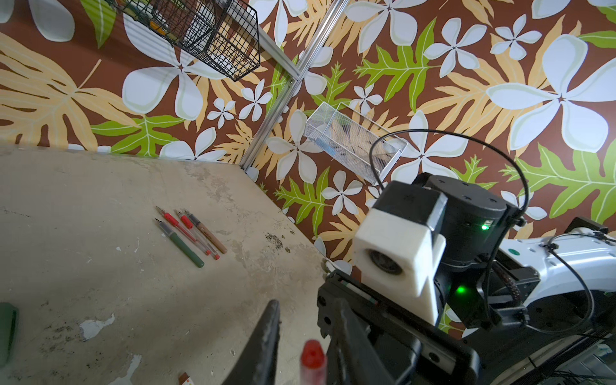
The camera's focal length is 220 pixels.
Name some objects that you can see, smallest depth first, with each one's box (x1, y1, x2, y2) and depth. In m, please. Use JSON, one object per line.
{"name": "black wire basket", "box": [106, 0, 261, 81], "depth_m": 0.510}
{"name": "green object", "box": [91, 115, 184, 157], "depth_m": 0.532}
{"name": "green object", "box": [450, 154, 497, 190], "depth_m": 0.590}
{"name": "green object", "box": [354, 18, 437, 112], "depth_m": 0.647}
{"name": "green object", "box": [312, 63, 351, 110], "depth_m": 0.749}
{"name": "green object", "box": [274, 167, 330, 236], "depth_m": 0.801}

